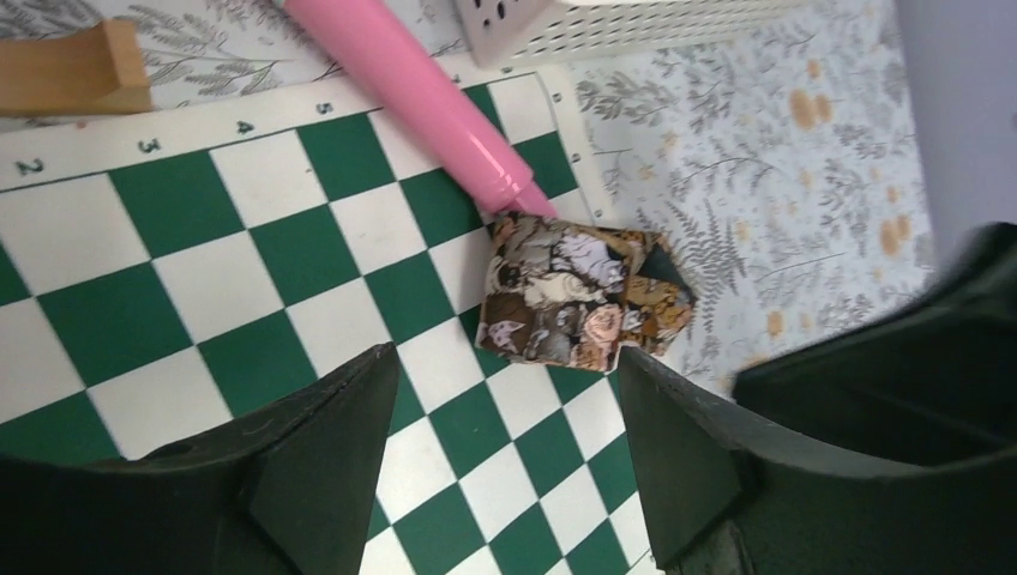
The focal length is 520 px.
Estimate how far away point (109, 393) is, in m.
0.189
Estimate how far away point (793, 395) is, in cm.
19.0
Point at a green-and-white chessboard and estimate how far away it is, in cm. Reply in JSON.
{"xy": [241, 238], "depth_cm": 21.8}
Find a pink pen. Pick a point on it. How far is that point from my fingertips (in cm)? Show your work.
Where the fingertips would meet: at (503, 358), depth ≈ 14.9 cm
Pink pen: at (354, 26), depth ≈ 22.0 cm
Forward = object depth − fingertip depth = 22.0 − 14.9 = 7.1 cm
Right of the fingertips ≈ -6.5 cm
Down from the fingertips ≈ -13.3 cm
Distance = √(forward² + right² + down²) = √(7.1² + (-6.5)² + (-13.3)²) = 16.4 cm
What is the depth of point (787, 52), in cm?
47.1
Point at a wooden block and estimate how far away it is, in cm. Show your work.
Pixel: (76, 74)
Edges: (73, 35), (76, 114)
Apparent size = √((76 − 73)² + (114 − 35)²) = 79 px
Actual size ≈ 2.8 cm
Depth = focal length × actual size / apparent size = 520 × 2.8 / 79 = 18.4 cm
